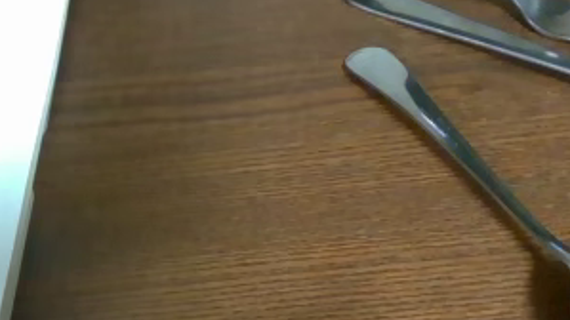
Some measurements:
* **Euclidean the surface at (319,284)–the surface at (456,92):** 98 mm
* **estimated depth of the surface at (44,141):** 255 mm
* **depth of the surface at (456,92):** 245 mm
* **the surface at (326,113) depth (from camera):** 246 mm
